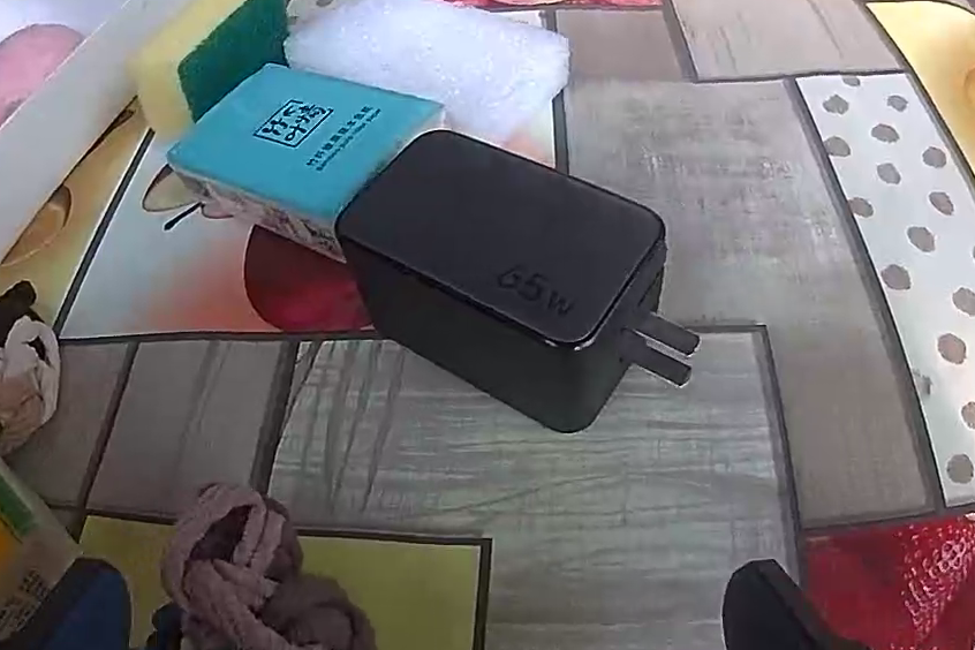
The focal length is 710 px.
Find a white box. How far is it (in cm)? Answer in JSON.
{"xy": [130, 6], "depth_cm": 25.5}
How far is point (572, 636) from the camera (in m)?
0.135
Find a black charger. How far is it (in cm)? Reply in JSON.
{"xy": [521, 277], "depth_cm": 14.0}
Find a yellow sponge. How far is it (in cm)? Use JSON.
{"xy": [233, 27], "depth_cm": 22.1}
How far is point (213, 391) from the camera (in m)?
0.183
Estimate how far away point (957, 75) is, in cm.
19.4
